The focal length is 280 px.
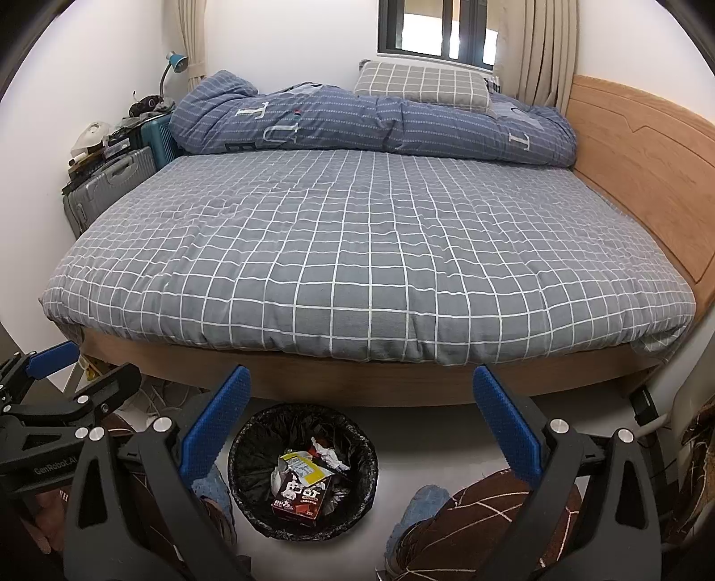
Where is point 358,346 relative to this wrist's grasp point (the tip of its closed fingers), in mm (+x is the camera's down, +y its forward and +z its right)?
(34, 220, -9)

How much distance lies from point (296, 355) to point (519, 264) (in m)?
0.41

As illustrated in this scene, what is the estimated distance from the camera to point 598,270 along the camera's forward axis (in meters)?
0.42

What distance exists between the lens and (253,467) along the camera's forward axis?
46.0 cm

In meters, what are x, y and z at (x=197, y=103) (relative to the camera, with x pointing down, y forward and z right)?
(-0.842, 0.848, -0.745)

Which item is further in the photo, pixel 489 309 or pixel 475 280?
pixel 475 280

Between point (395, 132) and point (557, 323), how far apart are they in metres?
0.86

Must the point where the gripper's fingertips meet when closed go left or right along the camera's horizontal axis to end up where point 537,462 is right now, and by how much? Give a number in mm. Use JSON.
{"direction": "right", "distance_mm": 48}

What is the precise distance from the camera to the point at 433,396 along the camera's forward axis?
47.5 centimetres

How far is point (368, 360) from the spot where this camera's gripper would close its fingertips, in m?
0.25

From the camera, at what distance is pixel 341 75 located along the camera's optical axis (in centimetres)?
111.3

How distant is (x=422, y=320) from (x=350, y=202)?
33.5 cm

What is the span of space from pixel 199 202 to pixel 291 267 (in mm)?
406

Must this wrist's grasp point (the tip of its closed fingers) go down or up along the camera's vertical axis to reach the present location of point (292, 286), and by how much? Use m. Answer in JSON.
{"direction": "up", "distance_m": 0.043}

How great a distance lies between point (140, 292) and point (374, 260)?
0.41 meters

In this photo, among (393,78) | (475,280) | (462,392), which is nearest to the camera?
(475,280)

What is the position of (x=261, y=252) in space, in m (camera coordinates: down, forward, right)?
(-0.065, 0.432, -0.171)

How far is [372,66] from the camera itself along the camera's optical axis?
39.62 inches

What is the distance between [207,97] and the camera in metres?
0.86

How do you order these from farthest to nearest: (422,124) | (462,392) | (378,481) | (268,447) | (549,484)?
(422,124)
(378,481)
(268,447)
(462,392)
(549,484)

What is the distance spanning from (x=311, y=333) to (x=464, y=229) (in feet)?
1.19

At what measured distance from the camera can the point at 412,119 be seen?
0.87m

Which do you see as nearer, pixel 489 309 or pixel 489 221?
pixel 489 309

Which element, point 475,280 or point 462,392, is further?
point 462,392

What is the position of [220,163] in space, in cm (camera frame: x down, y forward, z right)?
(-49.3, 87.9, -55.4)

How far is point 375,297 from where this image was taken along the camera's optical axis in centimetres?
35.8

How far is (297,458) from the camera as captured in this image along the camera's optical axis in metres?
0.52
